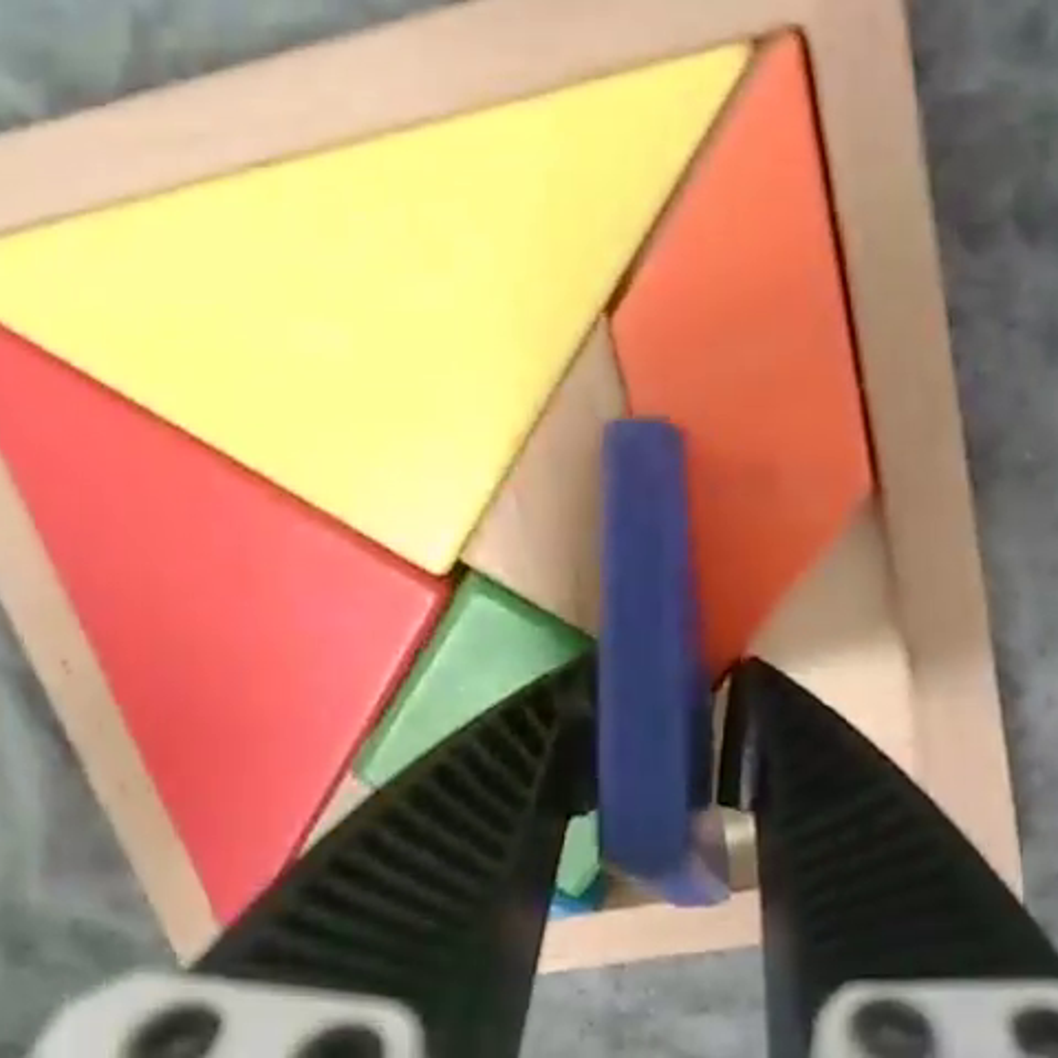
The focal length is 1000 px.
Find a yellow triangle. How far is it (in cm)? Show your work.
Pixel: (364, 307)
Edge pixels: (349, 145), (457, 557)
Size in the image = √((457 - 349)² + (557 - 145)²) = 426 px
True size ≈ 4.8 cm
Depth = focal length · true size / size in the image = 1000 · 4.8 / 426 = 11.3 cm
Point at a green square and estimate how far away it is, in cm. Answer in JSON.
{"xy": [468, 673], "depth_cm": 12.6}
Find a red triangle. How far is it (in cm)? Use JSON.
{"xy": [166, 642], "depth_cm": 13.2}
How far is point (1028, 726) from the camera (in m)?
0.134
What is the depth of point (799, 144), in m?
0.103
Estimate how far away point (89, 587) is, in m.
0.131
